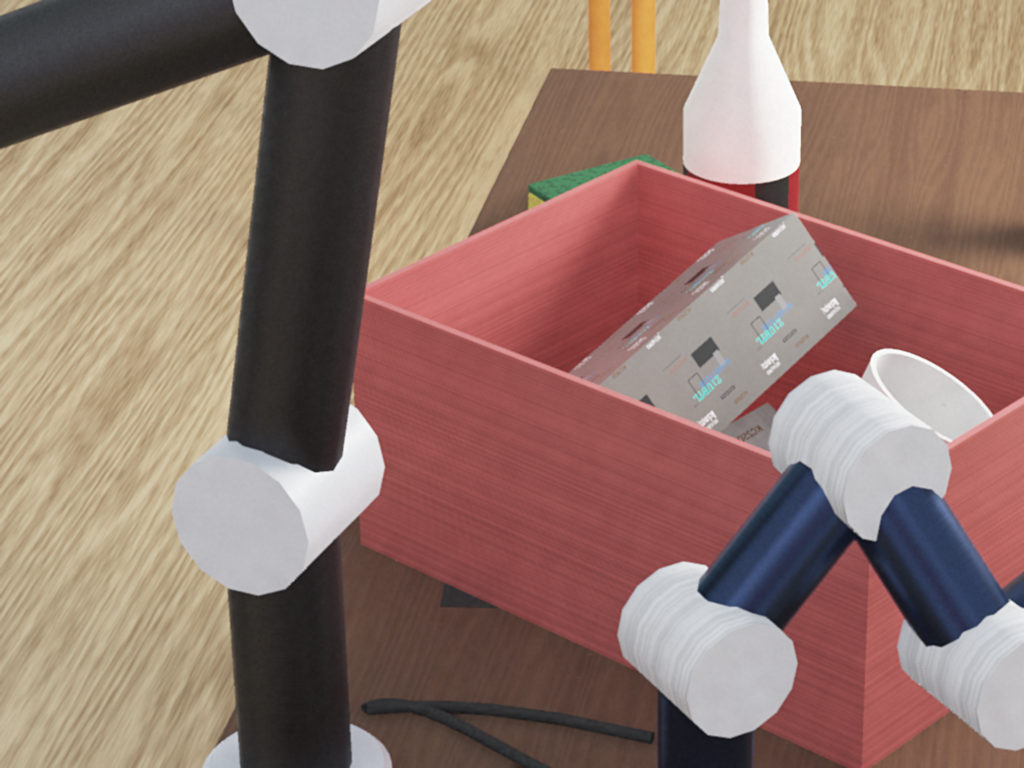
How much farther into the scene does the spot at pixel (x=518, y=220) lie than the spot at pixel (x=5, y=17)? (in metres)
Approximately 0.47 metres
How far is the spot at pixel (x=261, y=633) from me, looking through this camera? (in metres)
Approximately 1.57 metres
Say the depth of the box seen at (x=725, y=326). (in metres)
Approximately 1.80 metres
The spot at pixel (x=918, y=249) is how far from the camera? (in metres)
Approximately 2.28 metres
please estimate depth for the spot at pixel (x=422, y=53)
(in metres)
Approximately 4.35 metres
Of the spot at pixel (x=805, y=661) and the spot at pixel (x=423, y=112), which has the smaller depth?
The spot at pixel (x=805, y=661)
